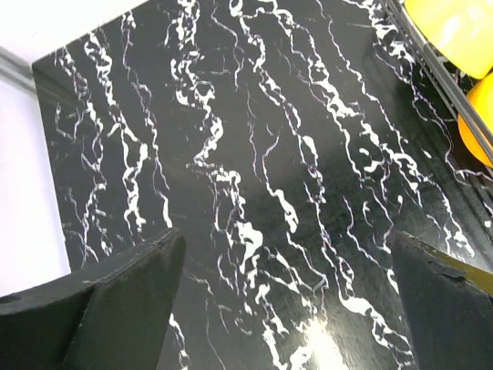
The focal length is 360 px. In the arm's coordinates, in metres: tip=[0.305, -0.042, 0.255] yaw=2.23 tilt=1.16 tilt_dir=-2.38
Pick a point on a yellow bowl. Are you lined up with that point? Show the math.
Yellow bowl: at (460, 15)
Going straight down, the gripper lands at: (338, 270)
Error right in the picture ≈ 0.124 m
Error up in the picture ≈ 0.217 m
Picture right, in the arm's axes = (cos(yaw), sin(yaw)) = (cos(2.23), sin(2.23)) = (-0.612, 0.790)
Picture up, in the arm's axes = (-sin(yaw), cos(yaw)) = (-0.790, -0.612)
Move = error right × picture right + error up × picture up = 0.124 × (-0.612, 0.790) + 0.217 × (-0.790, -0.612) = (-0.247, -0.035) m
New position = tip + move = (0.305, -0.042) + (-0.247, -0.035) = (0.058, -0.077) m
Distance to move = √((-0.247)² + (-0.035)²) = 0.249 m
Lined up (within 0.02 m)? 0.249 ≥ 0.02, so no
